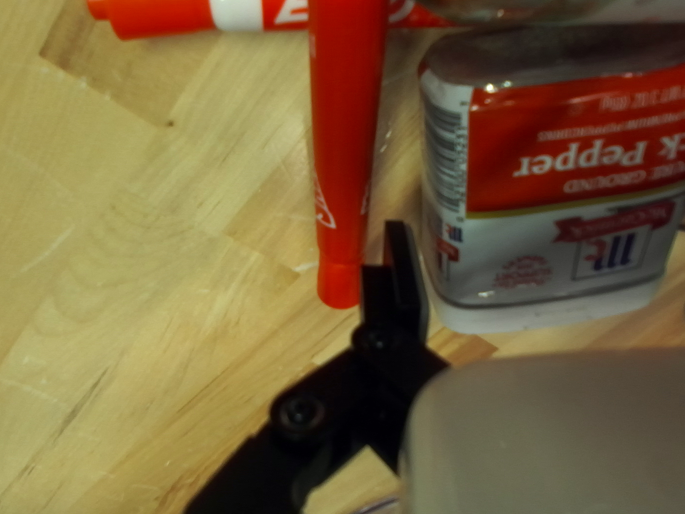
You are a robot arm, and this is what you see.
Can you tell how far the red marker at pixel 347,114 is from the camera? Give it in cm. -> 12.1
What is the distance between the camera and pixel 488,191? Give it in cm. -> 12.8
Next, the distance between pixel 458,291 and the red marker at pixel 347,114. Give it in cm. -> 6.3
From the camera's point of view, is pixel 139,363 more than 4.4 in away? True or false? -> True.
